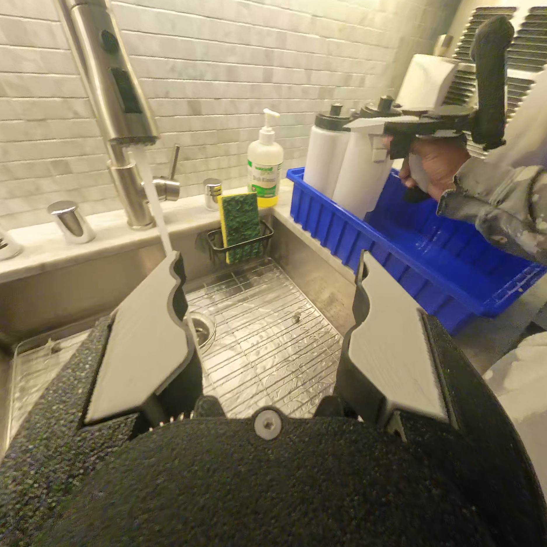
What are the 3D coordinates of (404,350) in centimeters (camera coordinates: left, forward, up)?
(-4.1, 7.3, -2.4)

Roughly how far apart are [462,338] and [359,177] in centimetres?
29.5

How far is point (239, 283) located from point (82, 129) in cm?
41.8

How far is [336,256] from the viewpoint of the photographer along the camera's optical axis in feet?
1.517

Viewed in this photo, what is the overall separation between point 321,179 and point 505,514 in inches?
18.56

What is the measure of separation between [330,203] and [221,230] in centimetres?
25.4

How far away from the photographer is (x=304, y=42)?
19.84 inches

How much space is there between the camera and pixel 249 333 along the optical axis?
1.708 feet

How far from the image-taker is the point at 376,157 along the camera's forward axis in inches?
14.09

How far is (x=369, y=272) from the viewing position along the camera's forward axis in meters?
0.113

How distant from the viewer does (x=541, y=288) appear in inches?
17.73

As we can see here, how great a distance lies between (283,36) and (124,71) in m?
0.458

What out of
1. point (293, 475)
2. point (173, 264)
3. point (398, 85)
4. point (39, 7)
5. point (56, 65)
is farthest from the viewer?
point (398, 85)

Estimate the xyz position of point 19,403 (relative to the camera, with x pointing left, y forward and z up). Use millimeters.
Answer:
(409, 383, -209)

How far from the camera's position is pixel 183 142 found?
49.7 centimetres

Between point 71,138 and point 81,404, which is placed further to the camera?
point 71,138

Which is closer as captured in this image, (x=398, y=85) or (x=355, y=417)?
(x=355, y=417)

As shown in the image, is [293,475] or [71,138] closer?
[293,475]

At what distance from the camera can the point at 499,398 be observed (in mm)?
148

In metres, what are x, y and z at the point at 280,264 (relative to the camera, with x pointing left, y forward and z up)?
(-0.021, 0.657, 0.026)

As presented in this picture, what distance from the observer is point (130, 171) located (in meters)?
0.399

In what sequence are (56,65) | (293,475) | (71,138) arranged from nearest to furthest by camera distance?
1. (293,475)
2. (56,65)
3. (71,138)
